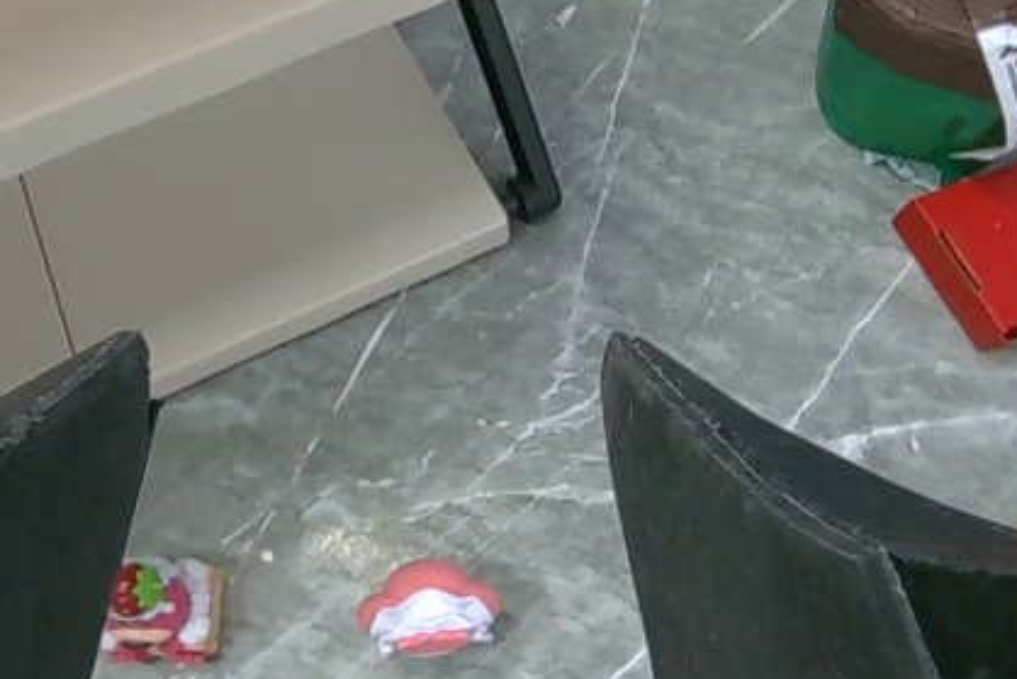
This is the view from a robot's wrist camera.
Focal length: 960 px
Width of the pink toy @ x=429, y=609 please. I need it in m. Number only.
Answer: 0.037
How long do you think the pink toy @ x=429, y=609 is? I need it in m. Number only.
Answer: 0.058
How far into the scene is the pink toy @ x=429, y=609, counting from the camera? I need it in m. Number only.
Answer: 0.382
